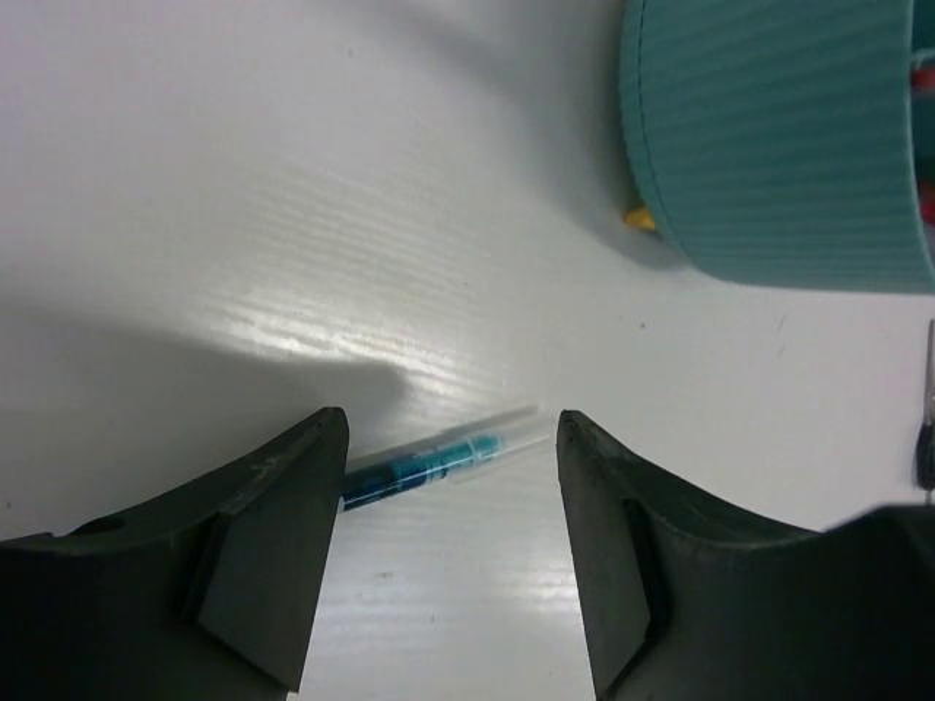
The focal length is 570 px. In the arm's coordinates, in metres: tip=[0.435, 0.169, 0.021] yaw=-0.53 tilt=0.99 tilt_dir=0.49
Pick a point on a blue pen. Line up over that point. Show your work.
Blue pen: at (395, 475)
Where the gripper would land: (403, 408)
Gap right in the image ≈ -0.005 m
Gap up in the image ≈ -0.019 m
Image right, in the arm's axes = (cos(yaw), sin(yaw)) = (cos(-0.53), sin(-0.53)) = (0.863, -0.506)
Image up, in the arm's axes = (-sin(yaw), cos(yaw)) = (0.506, 0.863)
Move = gap right × image right + gap up × image up = -0.005 × (0.863, -0.506) + (-0.019) × (0.506, 0.863) = (-0.014, -0.014) m
Target = tip + move = (0.435, 0.169) + (-0.014, -0.014) = (0.421, 0.155) m
Distance to move = √((-0.014)² + (-0.014)²) = 0.01980 m
Lined up already (within 0.02 m)? 0.01980 < 0.02, so yes
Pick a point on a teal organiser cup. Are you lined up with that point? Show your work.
Teal organiser cup: at (770, 113)
Where the gripper would land: (403, 408)
Gap right in the image ≈ 0.071 m
Gap up in the image ≈ 0.080 m
Image right, in the arm's axes = (cos(yaw), sin(yaw)) = (cos(-0.53), sin(-0.53)) = (0.863, -0.506)
Image up, in the arm's axes = (-sin(yaw), cos(yaw)) = (0.506, 0.863)
Move = gap right × image right + gap up × image up = 0.071 × (0.863, -0.506) + 0.080 × (0.506, 0.863) = (0.102, 0.033) m
Target = tip + move = (0.435, 0.169) + (0.102, 0.033) = (0.537, 0.202) m
Distance to move = √(0.102² + 0.033²) = 0.107 m
Lined up (within 0.02 m)? 0.107 ≥ 0.02, so no
